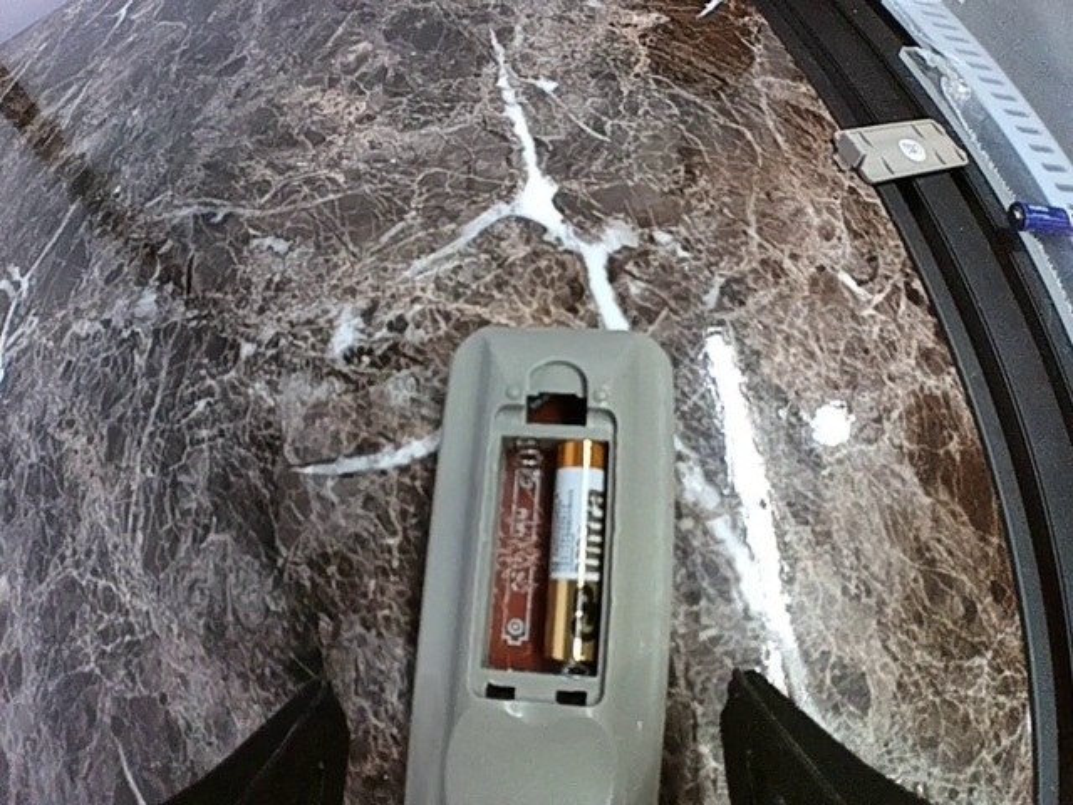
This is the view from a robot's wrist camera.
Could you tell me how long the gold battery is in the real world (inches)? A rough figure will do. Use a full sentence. Based on the photo, the length of the gold battery is estimated at 2 in.
